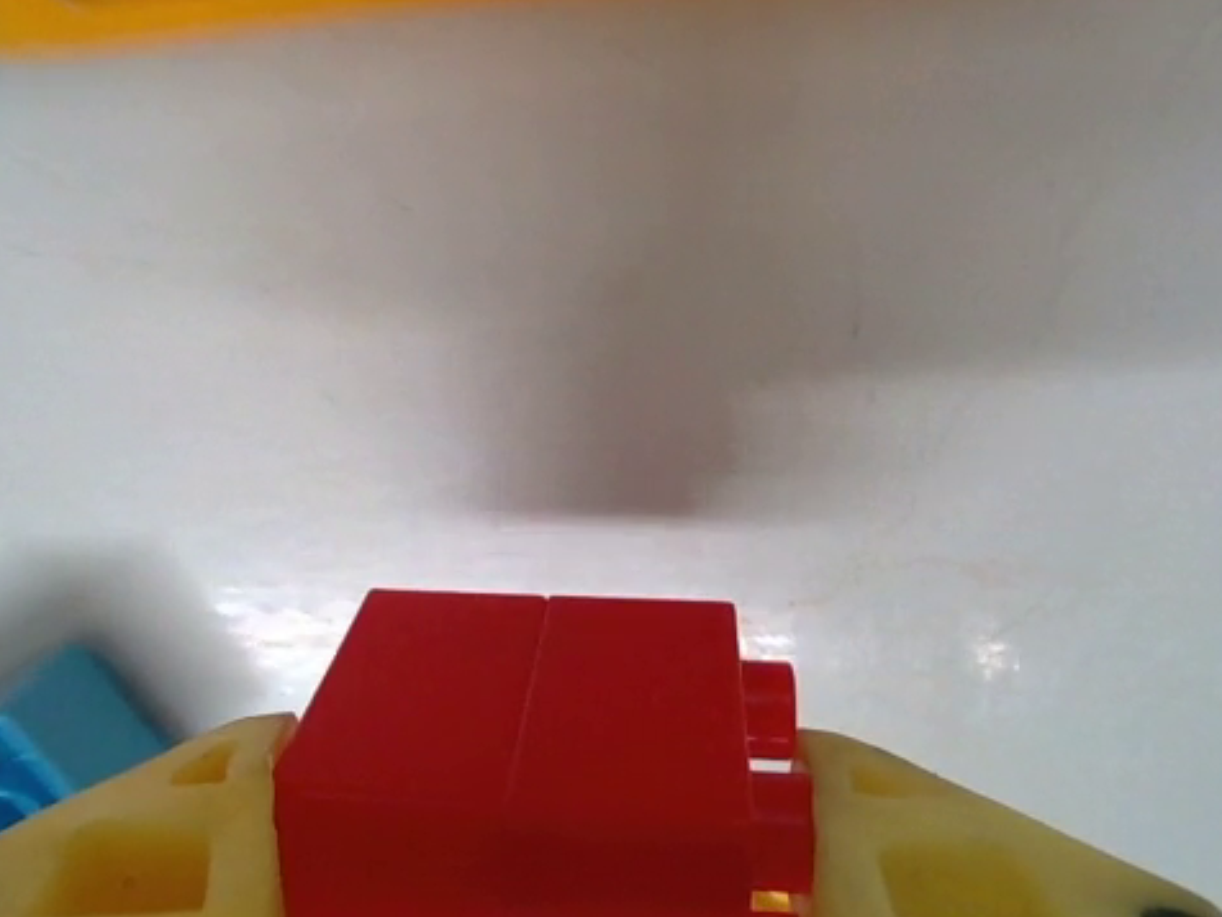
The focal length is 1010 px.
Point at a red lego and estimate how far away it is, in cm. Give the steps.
Pixel: (527, 846)
Edges: (278, 819), (809, 819)
Size in pixels = 809 - 278 = 531 px
Physical size ≈ 4.0 cm
Distance = focal length × physical size / size in pixels = 1010 × 4.0 / 531 = 7.6 cm
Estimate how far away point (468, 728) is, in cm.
8.0
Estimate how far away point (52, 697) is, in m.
0.145
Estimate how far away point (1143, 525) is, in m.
0.131
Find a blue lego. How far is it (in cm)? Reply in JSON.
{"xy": [70, 725], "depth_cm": 14.4}
